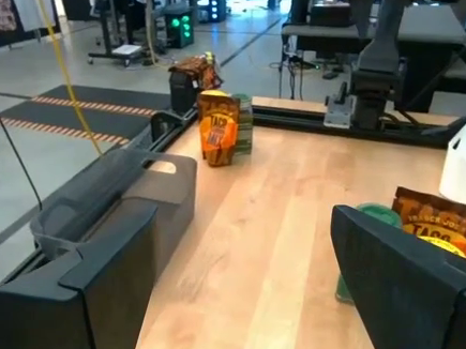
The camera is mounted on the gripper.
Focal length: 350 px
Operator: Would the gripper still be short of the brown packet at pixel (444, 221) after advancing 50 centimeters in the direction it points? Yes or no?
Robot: no
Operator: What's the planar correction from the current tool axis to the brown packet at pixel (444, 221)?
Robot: 21.2 centimeters to the right / 10.9 centimeters down
